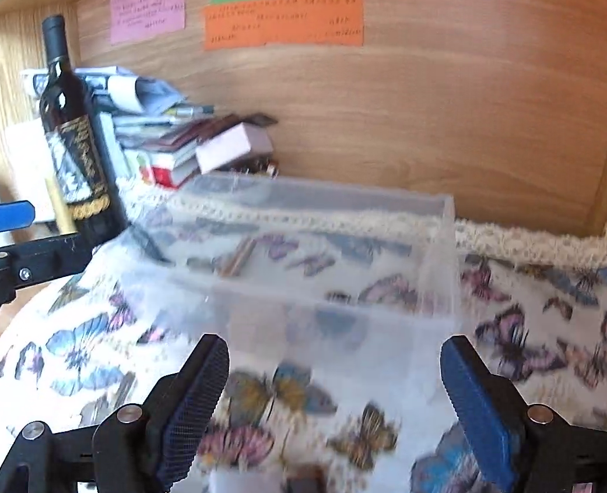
- the surface at (202, 389) distance to camera: 90 millimeters
- sensor-to-surface at (578, 227) distance: 372 millimeters
- the surface at (479, 407) / the surface at (578, 227) distance: 438 millimeters
- the surface at (517, 383) range from camera: 214 millimeters
- range the surface at (517, 383) to the surface at (172, 403): 239 millimeters
- the surface at (371, 11) minus the surface at (479, 407) depth: 258 millimeters
- direct distance the surface at (202, 389)–the surface at (521, 97): 415 millimeters
